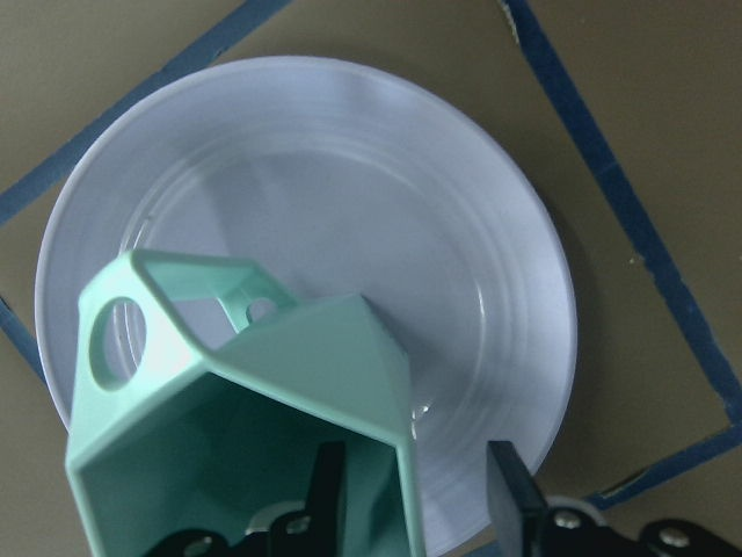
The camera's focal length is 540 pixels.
[request] Compute the x-y correction (tool frame, no approach) needed to point the gripper at the mint-green cup at (291, 384). Report lengths in millimeters.
[reply] 29 to the left / 41 up
[request] By how much should the gripper move forward to bring its tips level with the lavender plate at (383, 175)? Report lengths in millimeters. Leave out the unit.
[reply] 50
[request] Which way in the onboard image, up or down, gets the tool pointing at the lavender plate at (383, 175)?
[reply] up
[request] What's the left-right separation from the fingertips to the lavender plate at (383, 175)? Report lengths in millimeters.
[reply] 9 to the left
